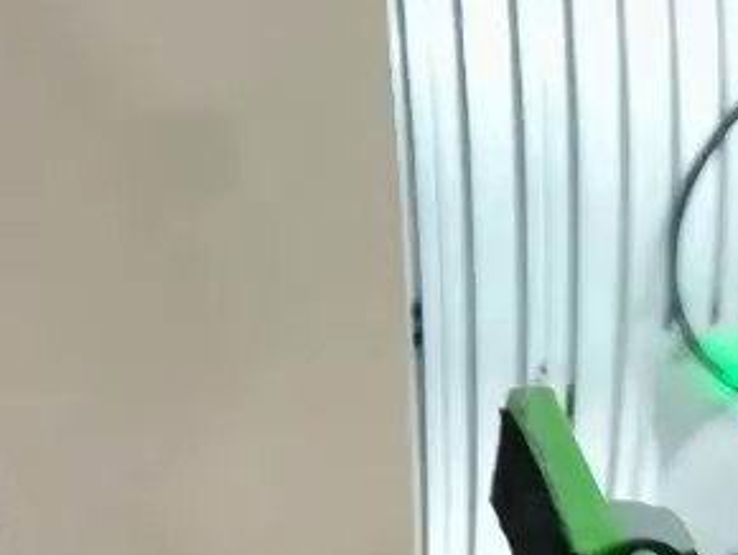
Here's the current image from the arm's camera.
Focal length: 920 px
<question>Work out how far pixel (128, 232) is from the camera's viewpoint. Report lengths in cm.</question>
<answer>34.2 cm</answer>
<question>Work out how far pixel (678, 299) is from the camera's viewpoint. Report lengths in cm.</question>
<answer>52.0 cm</answer>
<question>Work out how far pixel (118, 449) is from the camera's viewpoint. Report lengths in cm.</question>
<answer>37.3 cm</answer>
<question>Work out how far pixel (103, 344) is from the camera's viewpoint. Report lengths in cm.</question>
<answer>35.7 cm</answer>
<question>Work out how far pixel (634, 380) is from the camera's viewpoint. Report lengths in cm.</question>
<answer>54.5 cm</answer>
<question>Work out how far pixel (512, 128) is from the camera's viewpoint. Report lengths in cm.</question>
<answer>48.8 cm</answer>
